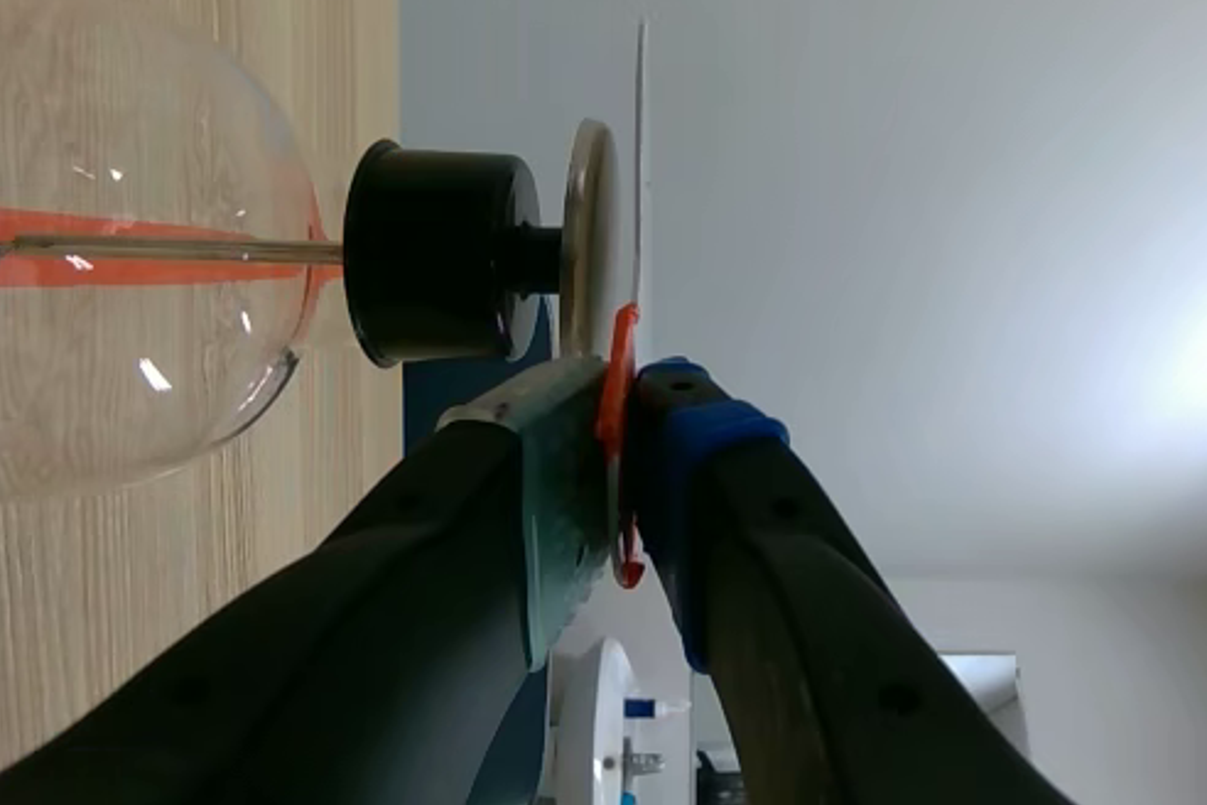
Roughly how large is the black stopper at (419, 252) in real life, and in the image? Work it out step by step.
Real size ~ 3.4 cm
Edge pixels: (344, 252), (558, 252)
Apparent size = 558 - 344 = 214 px
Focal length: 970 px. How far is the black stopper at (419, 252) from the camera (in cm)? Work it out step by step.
Distance from the camera = focal length * real size / apparent size = 970 * 3.4 / 214 = 15.4 cm
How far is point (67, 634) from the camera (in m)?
0.263
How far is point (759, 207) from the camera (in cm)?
147.9
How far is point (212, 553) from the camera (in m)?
0.339
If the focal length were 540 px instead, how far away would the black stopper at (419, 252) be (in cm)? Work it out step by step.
Distance from the camera = focal length * real size / apparent size = 540 * 3.4 / 214 = 8.6 cm
